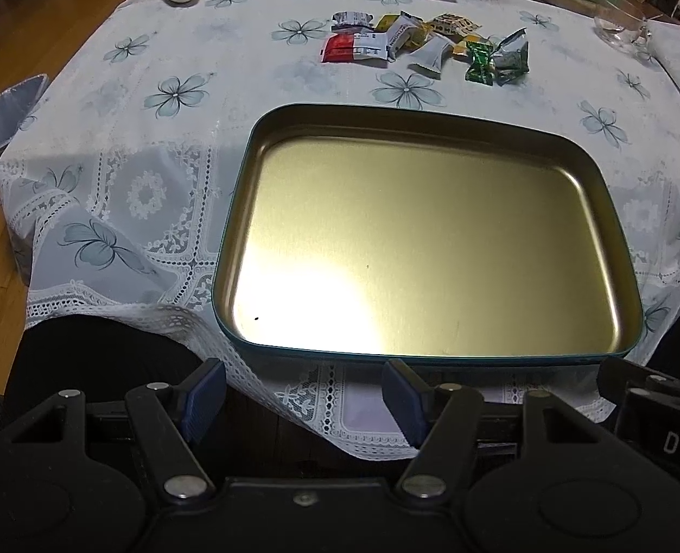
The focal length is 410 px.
1. Where in the image do you see a gold tin tray, and how far from the camera (in centimeters)?
(433,239), 30.1 centimeters
2. What's the distance from my viewpoint to the point at (548,120) (centimeters)? Digits only.
38.4
3. What's the depth of the point at (100,321) in this frame (centimeters)? Digits only.
19.1
